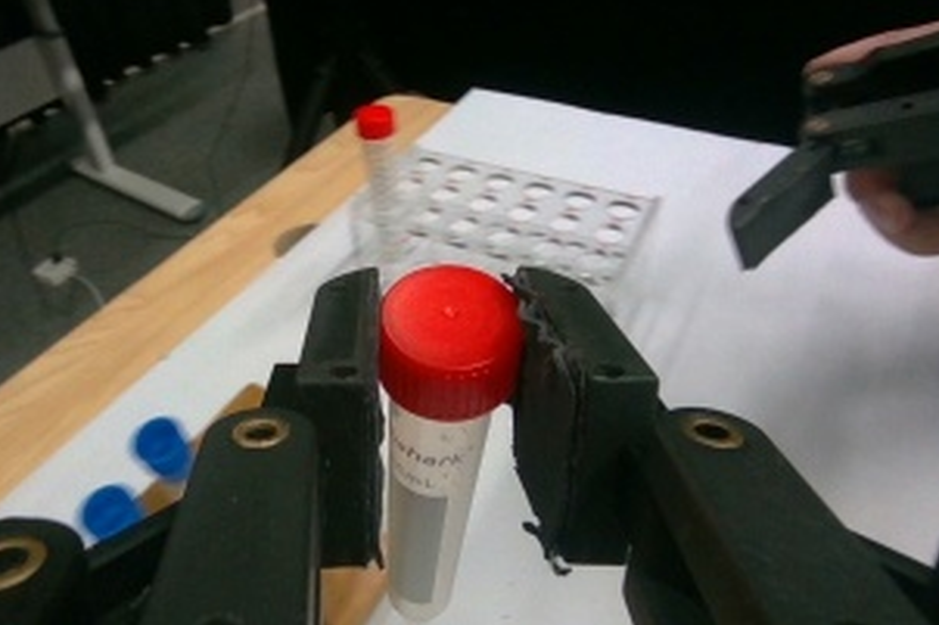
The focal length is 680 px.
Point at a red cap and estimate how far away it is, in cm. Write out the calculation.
Position in the image: (452, 334)
Opposite edges: (450, 265), (450, 421)
Size in the image = 421 - 265 = 156 px
Real size ≈ 2.1 cm
Depth = focal length · real size / size in the image = 680 · 2.1 / 156 = 9.2 cm
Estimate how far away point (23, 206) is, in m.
1.755
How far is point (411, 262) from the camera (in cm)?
39.2
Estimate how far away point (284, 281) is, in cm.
45.4
